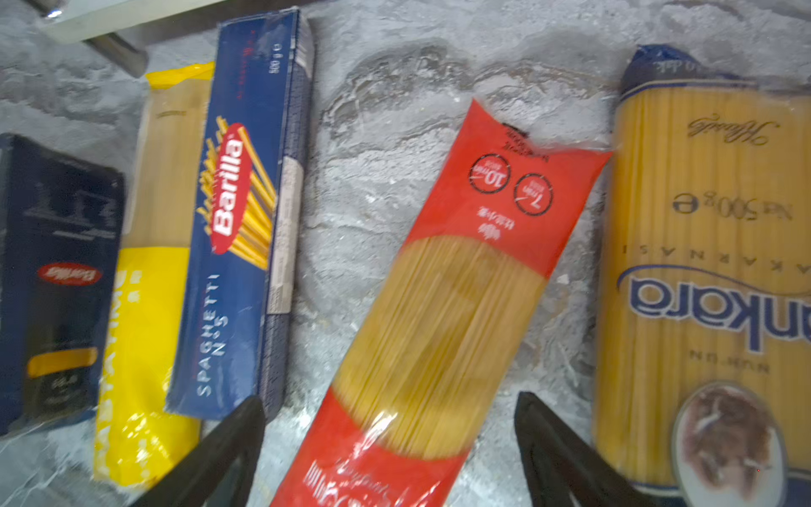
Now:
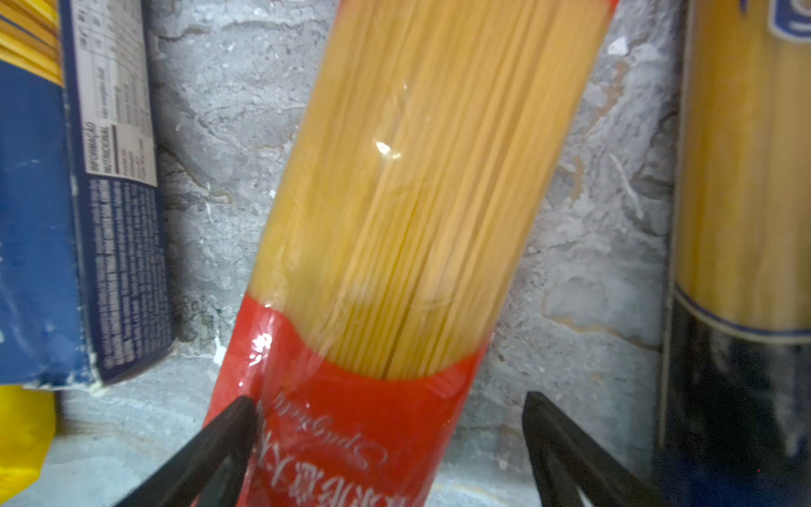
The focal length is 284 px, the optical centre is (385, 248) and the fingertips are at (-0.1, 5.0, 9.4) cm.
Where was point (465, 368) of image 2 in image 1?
[453, 461]
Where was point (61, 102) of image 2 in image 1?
[264, 279]
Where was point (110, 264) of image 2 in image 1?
[268, 362]
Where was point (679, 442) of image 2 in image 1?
out of view
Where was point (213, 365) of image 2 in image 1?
[299, 427]
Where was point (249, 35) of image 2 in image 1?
[352, 233]
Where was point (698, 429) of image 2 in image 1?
out of view
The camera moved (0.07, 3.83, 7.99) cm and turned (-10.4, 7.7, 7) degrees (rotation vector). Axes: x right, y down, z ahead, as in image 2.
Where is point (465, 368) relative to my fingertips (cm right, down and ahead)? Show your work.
Match in image 1: (453, 461)
Lens distortion: small
With the camera's turn undone = (453, 461) rotated by (10.4, -7.7, -7) degrees = (428, 379)
Parallax in x = 428 − 465 = -37 px
Pixels from centre = 428 − 385 = 43 px
Depth = (focal length × move right − pixels from centre × move ahead) ÷ parallax = (284 × 0.07 − 43 × 7.99) ÷ (-37) = (19.88 − 343.57) ÷ (-37) = -323.69 ÷ (-37) = 8.7 cm
Right of the camera ≈ 2.5 cm
Down from the camera ≈ 3.5 cm
From the fingertips = (right, down, depth) − fingertips = (2.5, 3.5, 8.7) − (-0.1, 5.0, 9.4) = (2.6, -1.5, -0.7) cm
If I closed now, would that point be between the fingertips? maybe
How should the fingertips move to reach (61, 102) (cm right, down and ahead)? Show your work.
Match in image 1: (264, 279)
Lens distortion: small
With the camera's turn undone = (264, 279) rotated by (10.4, -7.7, -7) degrees = (219, 246)
Parallax in x = 219 − 61 = 158 px
Pixels from centre = 219 − 385 = -166 px
Depth = (focal length × move right − pixels from centre × move ahead) ÷ parallax = (284 × 0.07 − (-166) × 7.99) ÷ 158 = (19.88 − (-1326.34)) ÷ 158 = 1346.22 ÷ 158 = 8.5 cm
Right of the camera ≈ -9.8 cm
Down from the camera ≈ -4.2 cm
From the fingertips = (right, down, depth) − fingertips = (-9.8, -4.2, 8.5) − (-0.1, 5.0, 9.4) = (-9.7, -9.2, -0.9) cm
If I closed now, would that point be between the fingertips? no
